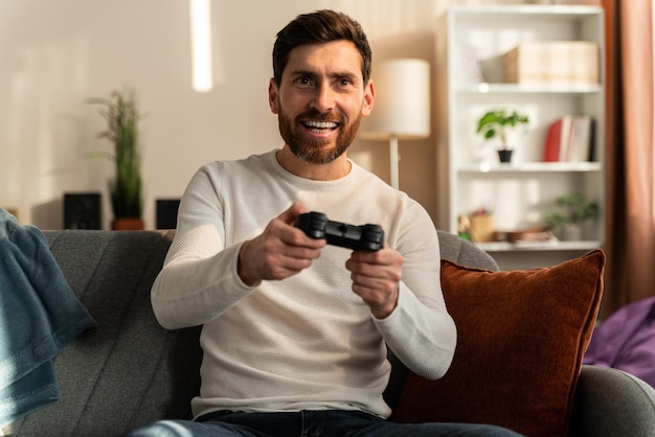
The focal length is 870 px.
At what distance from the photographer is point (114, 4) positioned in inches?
174

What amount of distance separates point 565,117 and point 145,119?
213 cm

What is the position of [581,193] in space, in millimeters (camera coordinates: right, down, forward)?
(1327, -129, 4547)

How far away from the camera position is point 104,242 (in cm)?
192

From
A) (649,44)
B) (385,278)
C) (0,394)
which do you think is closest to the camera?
(385,278)

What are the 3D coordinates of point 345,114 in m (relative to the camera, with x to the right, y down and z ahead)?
(0.04, -0.21, 1.77)

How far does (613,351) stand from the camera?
110 inches

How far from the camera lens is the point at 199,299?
148 cm

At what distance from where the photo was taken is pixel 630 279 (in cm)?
406

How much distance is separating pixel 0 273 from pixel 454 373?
0.93 metres

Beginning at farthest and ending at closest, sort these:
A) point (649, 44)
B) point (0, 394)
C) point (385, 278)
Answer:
point (649, 44), point (0, 394), point (385, 278)

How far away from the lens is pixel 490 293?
1708mm

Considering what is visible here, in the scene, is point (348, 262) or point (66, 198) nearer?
point (348, 262)

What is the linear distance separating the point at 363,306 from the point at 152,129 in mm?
2998

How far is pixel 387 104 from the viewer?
4152 millimetres

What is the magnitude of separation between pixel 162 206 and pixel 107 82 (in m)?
0.75

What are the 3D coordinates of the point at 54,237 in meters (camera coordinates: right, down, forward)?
(-0.60, 0.04, 1.92)

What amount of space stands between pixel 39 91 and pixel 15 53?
219 millimetres

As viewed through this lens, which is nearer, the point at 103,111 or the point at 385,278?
the point at 385,278

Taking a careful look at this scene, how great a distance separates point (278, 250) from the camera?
1329 mm

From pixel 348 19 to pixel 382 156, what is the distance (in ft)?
9.12

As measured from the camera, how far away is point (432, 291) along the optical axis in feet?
5.44
